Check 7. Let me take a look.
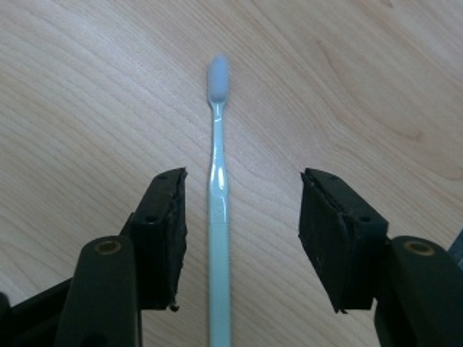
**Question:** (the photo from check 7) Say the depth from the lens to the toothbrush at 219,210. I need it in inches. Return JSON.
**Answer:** {"estimate_in": 8}

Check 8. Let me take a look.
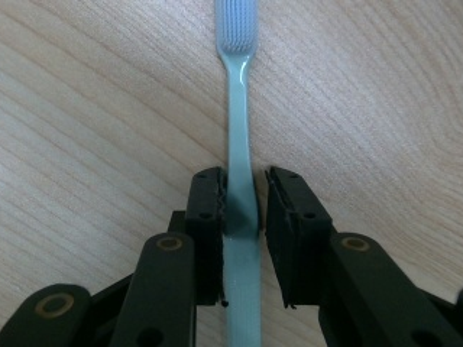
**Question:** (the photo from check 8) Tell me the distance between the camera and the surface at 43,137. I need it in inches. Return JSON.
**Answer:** {"estimate_in": 4}

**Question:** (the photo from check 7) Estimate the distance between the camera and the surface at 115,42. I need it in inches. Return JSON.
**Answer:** {"estimate_in": 8}

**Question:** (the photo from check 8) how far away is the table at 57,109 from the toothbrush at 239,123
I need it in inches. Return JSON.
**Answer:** {"estimate_in": 2}

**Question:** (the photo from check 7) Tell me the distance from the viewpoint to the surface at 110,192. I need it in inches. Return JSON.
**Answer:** {"estimate_in": 7}

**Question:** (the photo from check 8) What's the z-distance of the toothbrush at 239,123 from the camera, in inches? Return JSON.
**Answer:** {"estimate_in": 4}

